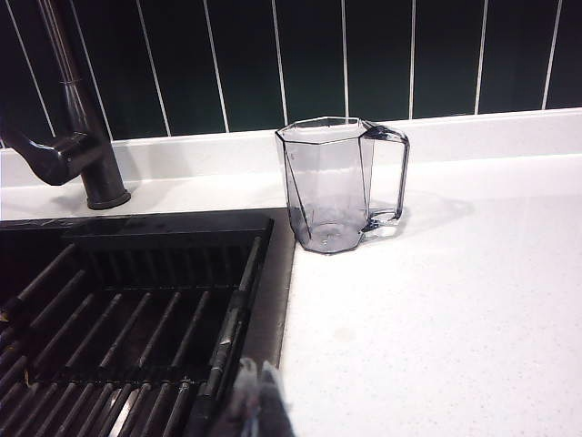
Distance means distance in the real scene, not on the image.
The spot at (x=502, y=66) and the spot at (x=31, y=325) sit about fifty-four centimetres from each other.
The camera sees the mug at (x=336, y=182) at a depth of thirty-two centimetres.
The distance from the camera to the spot at (x=125, y=127) comes out to fifty-four centimetres.
The scene depth at the spot at (x=502, y=66) is forty-seven centimetres.
The distance from the camera to the spot at (x=472, y=202) comes out to forty-two centimetres.
The distance from the camera to the spot at (x=389, y=231) comes out to thirty-eight centimetres.
The direct distance between the spot at (x=336, y=333) and the mug at (x=336, y=182) works out to twelve centimetres.
The scene depth at the spot at (x=304, y=248) is thirty-six centimetres.
